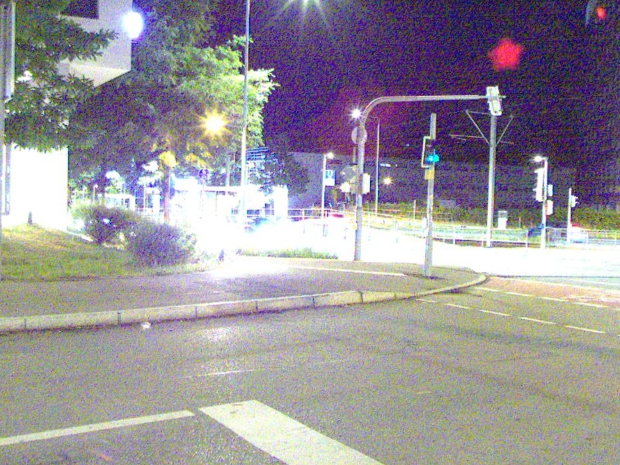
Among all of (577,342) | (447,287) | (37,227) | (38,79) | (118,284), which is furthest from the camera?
(37,227)

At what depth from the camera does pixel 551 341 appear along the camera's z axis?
802 cm

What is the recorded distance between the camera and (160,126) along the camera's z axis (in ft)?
96.1

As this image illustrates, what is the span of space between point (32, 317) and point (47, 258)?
14.8 feet

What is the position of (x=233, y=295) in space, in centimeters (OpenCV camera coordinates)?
(-105, 81, 919)

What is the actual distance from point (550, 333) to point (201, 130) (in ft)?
79.0

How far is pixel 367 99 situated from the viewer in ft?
74.7

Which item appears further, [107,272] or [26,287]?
[107,272]

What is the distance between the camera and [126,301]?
26.8 ft

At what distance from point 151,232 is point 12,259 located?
8.22 feet

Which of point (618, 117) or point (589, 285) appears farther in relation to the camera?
point (618, 117)

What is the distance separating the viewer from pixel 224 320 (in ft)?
26.5

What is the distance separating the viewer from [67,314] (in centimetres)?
737

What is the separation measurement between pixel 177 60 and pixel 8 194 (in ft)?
51.7

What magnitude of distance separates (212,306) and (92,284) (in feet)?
5.79

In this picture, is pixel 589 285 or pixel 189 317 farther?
pixel 589 285

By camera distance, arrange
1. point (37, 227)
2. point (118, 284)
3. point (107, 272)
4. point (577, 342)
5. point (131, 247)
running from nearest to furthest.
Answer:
point (577, 342)
point (118, 284)
point (107, 272)
point (131, 247)
point (37, 227)

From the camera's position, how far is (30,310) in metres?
7.26

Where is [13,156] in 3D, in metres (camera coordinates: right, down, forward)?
(-8.97, -2.20, 19.66)

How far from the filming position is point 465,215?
73.1 metres

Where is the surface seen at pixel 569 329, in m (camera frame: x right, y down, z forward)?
(3.07, 1.11, 8.89)

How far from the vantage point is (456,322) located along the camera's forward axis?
883 cm

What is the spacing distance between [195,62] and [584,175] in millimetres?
65776
